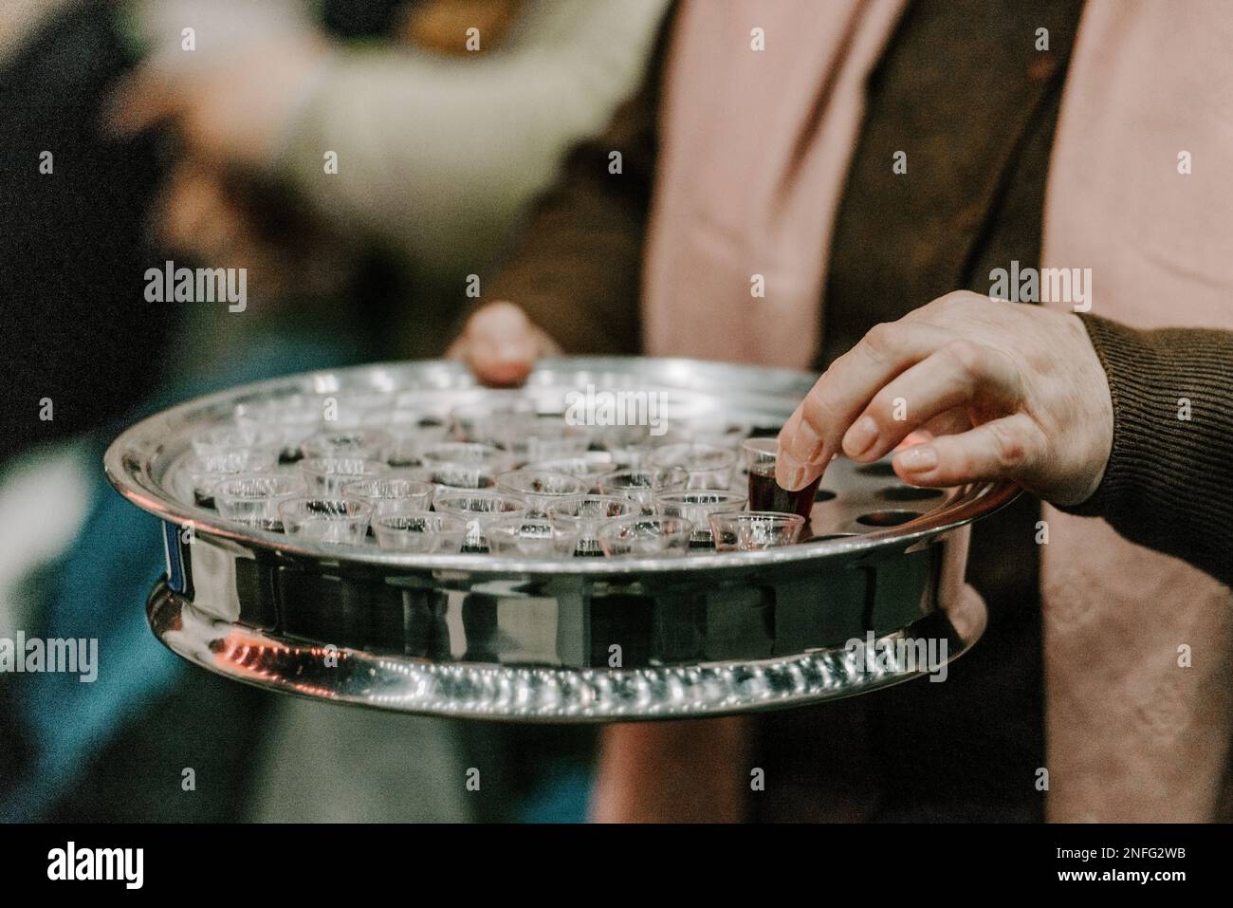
Question: Depth of the cup filled with red liquid from the viewer (m)? Number only.
Answer: 0.594

Question: How far into the scene is the surface at (38, 316), counting from the camera (m)? Number only.
Answer: 0.813

Question: Estimate the extra distance from the camera to the surface at (804, 162) compared with the empty clear cup @ (755, 529). Give it in m. Number only.
Answer: 0.214

